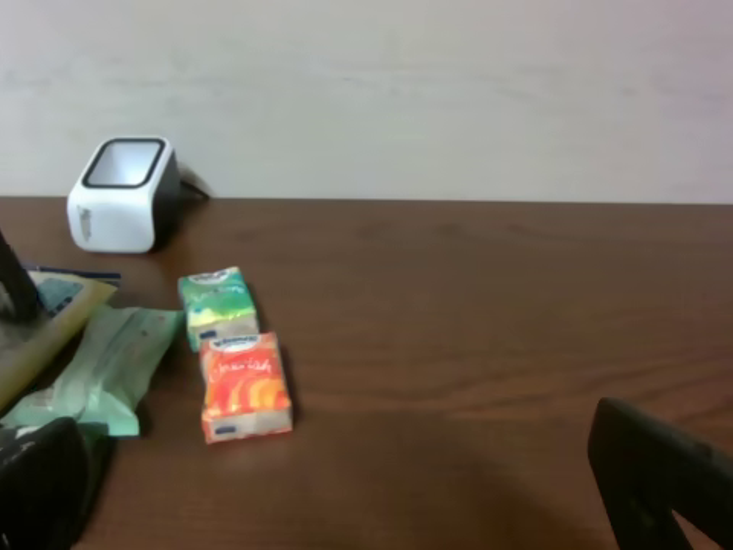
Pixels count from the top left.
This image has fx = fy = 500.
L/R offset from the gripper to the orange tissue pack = 5cm to the left.
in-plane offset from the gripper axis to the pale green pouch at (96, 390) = 14cm to the left and 11cm down.
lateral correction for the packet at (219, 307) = Left.
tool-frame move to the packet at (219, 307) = 8cm to the left, 11cm down and 25cm forward.
